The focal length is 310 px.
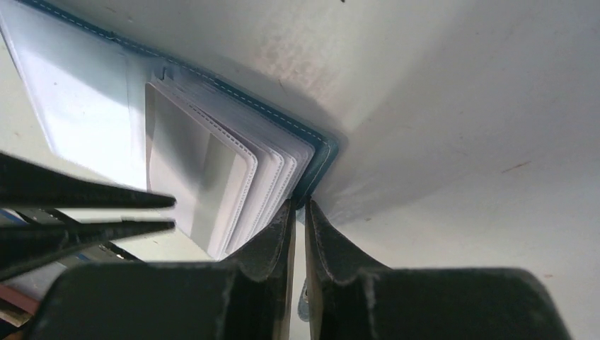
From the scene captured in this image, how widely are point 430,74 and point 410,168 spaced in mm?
40

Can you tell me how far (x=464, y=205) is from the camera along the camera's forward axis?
0.129 metres

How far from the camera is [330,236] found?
9.4 cm

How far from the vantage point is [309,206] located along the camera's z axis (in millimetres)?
127

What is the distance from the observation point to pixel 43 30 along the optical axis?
0.395 ft

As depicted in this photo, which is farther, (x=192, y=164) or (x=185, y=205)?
(x=185, y=205)

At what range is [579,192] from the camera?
109mm

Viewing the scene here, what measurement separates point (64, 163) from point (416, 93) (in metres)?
0.231

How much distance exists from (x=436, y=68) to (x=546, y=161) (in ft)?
0.172

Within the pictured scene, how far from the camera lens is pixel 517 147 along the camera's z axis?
4.15 inches

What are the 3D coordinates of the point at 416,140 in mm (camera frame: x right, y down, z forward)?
(43, -11, 116)

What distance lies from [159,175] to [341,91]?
10.1 cm

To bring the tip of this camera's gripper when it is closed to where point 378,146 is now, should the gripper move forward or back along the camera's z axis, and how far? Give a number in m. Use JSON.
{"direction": "back", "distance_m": 0.027}

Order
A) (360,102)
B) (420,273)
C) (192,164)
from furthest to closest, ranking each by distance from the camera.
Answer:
(192,164), (360,102), (420,273)

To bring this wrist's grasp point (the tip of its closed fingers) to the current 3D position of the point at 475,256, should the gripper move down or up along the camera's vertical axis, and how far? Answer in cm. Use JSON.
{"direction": "down", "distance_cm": 2.5}

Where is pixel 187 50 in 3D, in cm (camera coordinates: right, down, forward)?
(-4.6, -4.7, 12.0)

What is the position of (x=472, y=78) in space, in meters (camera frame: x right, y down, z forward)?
(0.053, -0.029, 0.095)

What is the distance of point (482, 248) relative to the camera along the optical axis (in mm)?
142

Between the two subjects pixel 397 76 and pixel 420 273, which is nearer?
pixel 420 273

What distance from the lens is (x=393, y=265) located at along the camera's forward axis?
0.563 feet

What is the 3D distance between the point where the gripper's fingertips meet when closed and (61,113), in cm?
12.9

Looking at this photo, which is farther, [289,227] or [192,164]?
[192,164]

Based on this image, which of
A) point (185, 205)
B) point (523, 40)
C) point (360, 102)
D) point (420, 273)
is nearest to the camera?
point (420, 273)

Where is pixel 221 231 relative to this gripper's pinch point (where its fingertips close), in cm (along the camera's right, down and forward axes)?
(-3.9, 1.4, 0.3)

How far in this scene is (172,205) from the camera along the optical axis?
12.8cm
